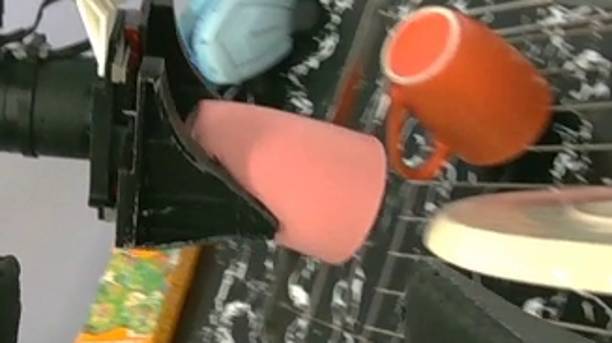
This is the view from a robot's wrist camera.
Still short of the mug at 457,77 after the jaws advance 11cm straight ahead? Format: JSON
Answer:
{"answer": true}
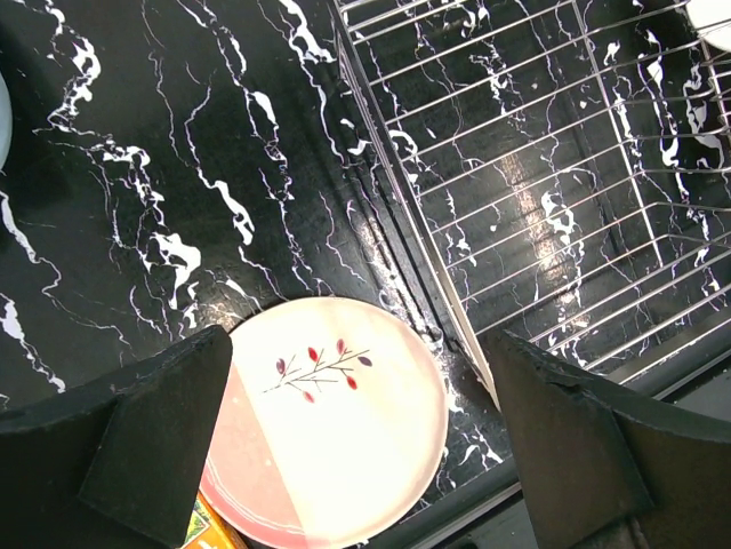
Still short of the dish rack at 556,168 after the jaws advance 12cm straight ahead? Format: JSON
Answer:
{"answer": true}
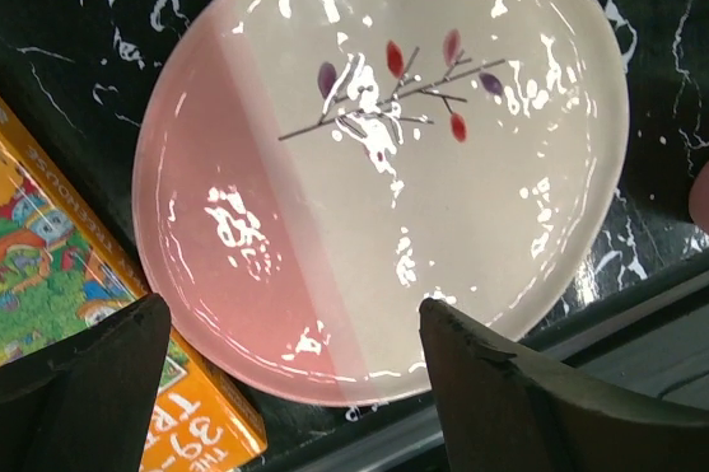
Still short of the pink plate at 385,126 after the jaws advance 17cm straight ahead? Format: JSON
Answer:
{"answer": false}
